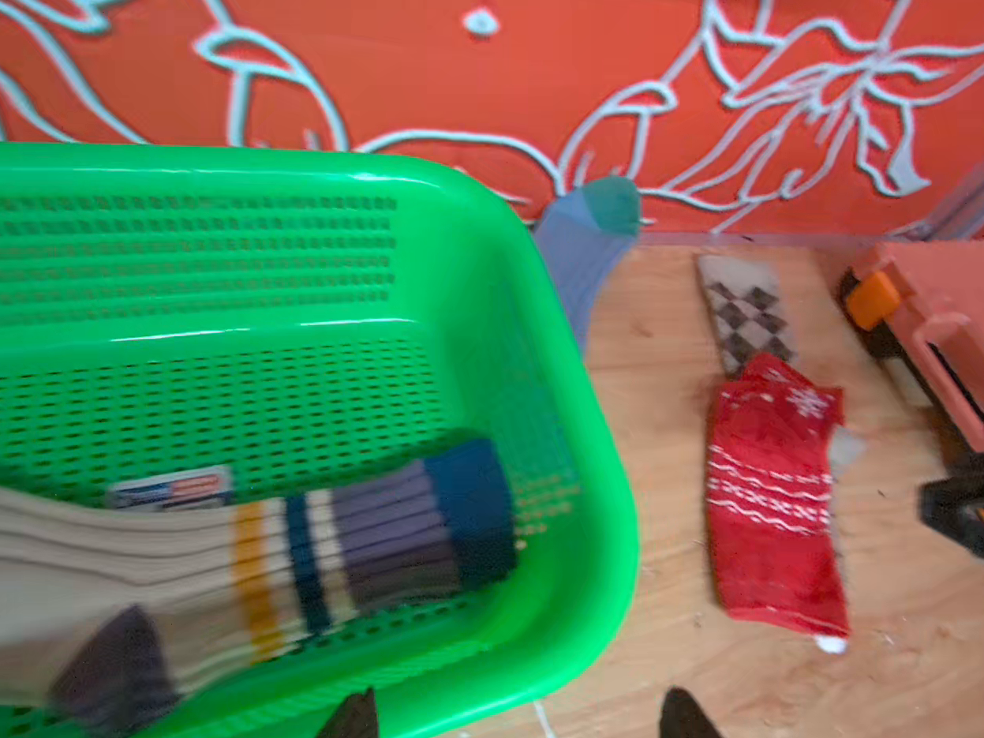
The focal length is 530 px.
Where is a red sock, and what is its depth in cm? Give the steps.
Location: (773, 424)
Endpoints: (706, 498), (830, 495)
Apparent size = √((830 − 706)² + (498 − 495)²) = 124 px
Physical size ≈ 8.6 cm
Distance from the camera = focal length × physical size / apparent size = 530 × 8.6 / 124 = 36.8 cm
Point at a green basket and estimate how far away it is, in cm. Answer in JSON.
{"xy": [53, 322], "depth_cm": 28.0}
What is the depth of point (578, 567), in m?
0.22
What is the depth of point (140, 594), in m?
0.23
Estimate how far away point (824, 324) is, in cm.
47.3
